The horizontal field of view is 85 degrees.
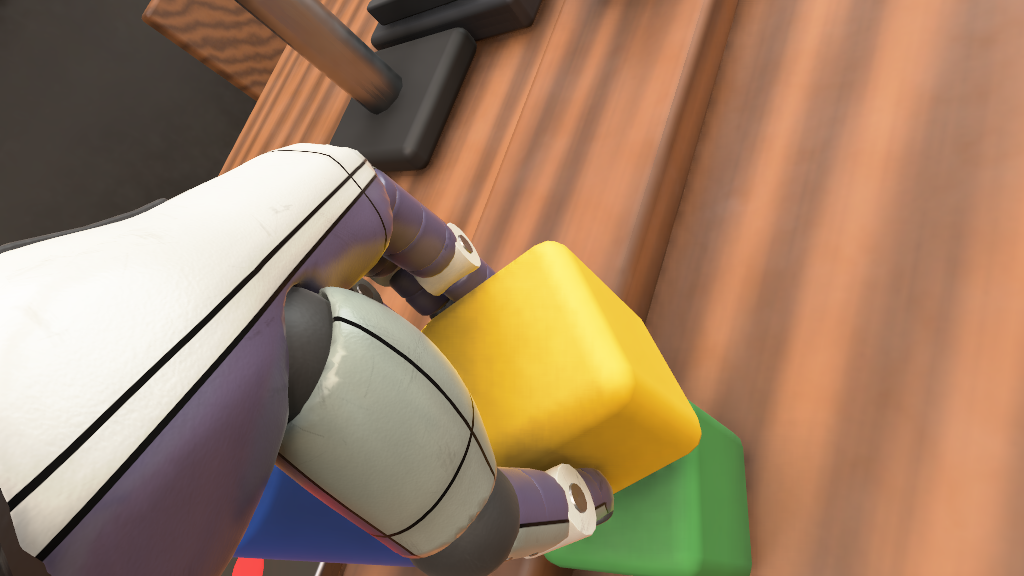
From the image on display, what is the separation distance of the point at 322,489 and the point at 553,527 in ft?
0.175

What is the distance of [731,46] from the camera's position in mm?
350

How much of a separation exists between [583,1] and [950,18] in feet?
0.695

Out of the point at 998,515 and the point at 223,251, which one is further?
the point at 998,515

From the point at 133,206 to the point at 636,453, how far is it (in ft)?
6.304

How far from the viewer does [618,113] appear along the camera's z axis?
32.7cm

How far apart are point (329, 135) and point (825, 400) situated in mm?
565

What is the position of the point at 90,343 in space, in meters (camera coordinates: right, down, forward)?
(-0.041, 0.005, 0.055)

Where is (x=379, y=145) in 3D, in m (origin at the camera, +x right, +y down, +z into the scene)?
(-0.117, -0.126, 0.496)

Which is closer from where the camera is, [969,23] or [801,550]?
[801,550]

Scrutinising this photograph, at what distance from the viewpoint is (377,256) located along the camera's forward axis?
0.114m

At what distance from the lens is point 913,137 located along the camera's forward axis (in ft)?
0.868

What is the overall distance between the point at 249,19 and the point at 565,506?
5.020 ft

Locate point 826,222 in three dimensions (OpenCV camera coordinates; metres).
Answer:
(0.152, -0.032, 0.272)

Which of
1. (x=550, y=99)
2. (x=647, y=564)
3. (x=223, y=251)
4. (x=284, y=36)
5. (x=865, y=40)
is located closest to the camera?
(x=223, y=251)

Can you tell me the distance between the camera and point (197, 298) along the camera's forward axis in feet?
0.213

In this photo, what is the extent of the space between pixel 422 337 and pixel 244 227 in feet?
0.103

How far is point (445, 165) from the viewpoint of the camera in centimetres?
47.8

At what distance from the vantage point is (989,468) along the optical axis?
20.3cm

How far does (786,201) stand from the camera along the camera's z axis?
0.946 feet

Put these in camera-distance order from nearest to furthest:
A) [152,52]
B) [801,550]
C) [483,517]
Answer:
[483,517] → [801,550] → [152,52]

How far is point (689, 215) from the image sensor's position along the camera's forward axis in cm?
31.8

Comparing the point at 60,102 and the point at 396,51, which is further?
the point at 60,102
